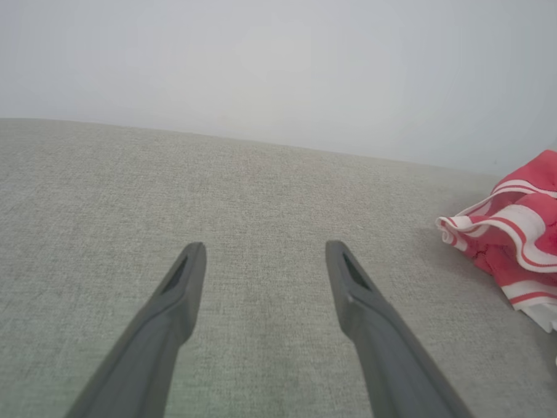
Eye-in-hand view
The camera depth at the spot at (x=500, y=281) is 211 mm.
The spot at (x=314, y=391) is at a depth of 145 mm.
The camera is separated from the spot at (x=359, y=37) by 464 mm.
